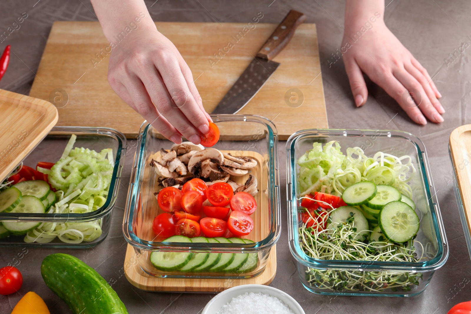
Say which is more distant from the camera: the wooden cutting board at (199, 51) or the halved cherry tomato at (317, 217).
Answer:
the wooden cutting board
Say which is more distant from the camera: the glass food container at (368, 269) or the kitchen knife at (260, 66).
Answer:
the kitchen knife
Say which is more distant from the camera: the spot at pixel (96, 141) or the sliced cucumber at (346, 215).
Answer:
the spot at pixel (96, 141)
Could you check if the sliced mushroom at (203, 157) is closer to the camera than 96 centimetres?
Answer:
yes
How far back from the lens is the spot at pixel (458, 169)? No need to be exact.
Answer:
approximately 58 centimetres
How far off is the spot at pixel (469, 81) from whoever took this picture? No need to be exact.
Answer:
approximately 76 centimetres
